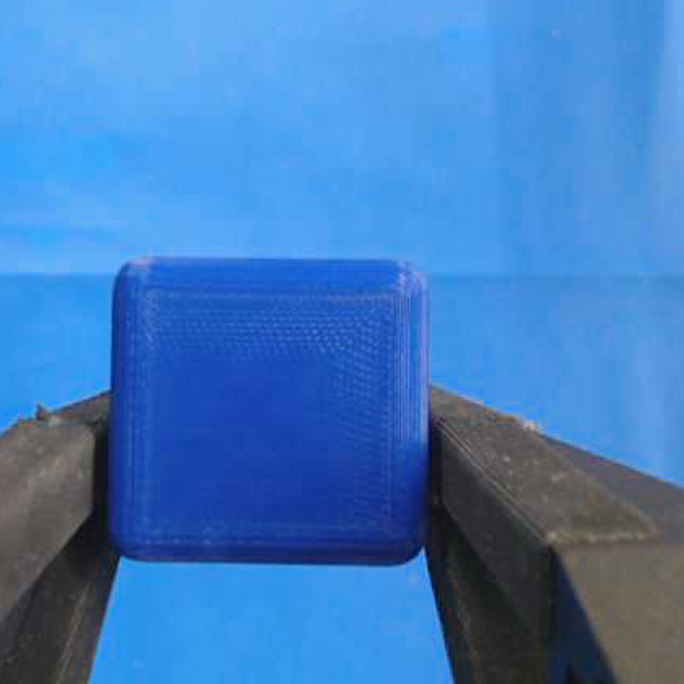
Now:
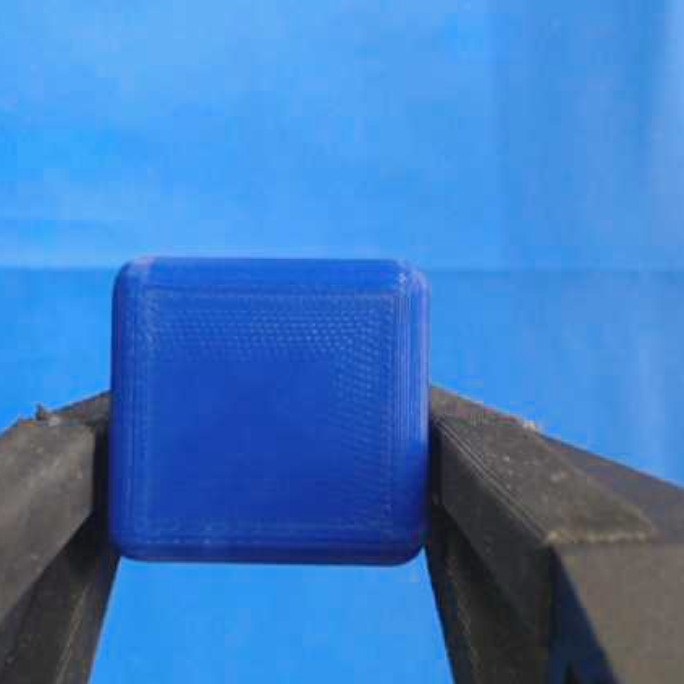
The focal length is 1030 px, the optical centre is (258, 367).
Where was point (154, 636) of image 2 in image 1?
[154, 640]
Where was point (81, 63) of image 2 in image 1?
[80, 68]
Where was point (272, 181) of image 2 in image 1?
[271, 186]
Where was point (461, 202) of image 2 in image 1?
[460, 206]
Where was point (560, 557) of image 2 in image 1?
on the gripper
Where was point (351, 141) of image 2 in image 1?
[350, 145]
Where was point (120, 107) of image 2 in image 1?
[119, 111]
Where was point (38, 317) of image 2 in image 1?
[37, 322]
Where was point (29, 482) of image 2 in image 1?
on the gripper
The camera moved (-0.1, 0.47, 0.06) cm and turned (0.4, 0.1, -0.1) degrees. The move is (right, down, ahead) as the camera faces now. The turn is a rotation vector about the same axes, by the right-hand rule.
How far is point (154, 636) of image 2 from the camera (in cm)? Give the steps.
Same point in image 1: (154, 640)
Lens distortion: small
Without the rotation = (154, 640) rotated by (-0.4, -0.1, 0.1) degrees = (152, 648)
Parallax in y = 648 − 636 = 12 px
Pixels from centre = 648 − 367 = 281 px
Depth = (focal length × move down − pixels from centre × move ahead) ÷ parallax = (1030 × 0.47 − 281 × 0.06) ÷ 12 = (484.1 − 16.86) ÷ 12 = 467.24 ÷ 12 = 38.9 cm
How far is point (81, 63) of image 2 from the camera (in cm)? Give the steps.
Same point in image 1: (80, 68)
Lens distortion: small
Without the rotation = (80, 68) rotated by (-0.4, -0.1, 0.1) degrees = (79, 75)
Parallax in y = 75 − 63 = 12 px
Pixels from centre = 75 − 367 = -292 px
Depth = (focal length × move down − pixels from centre × move ahead) ÷ parallax = (1030 × 0.47 − (-292) × 0.06) ÷ 12 = (484.1 − (-17.52)) ÷ 12 = 501.62 ÷ 12 = 41.8 cm
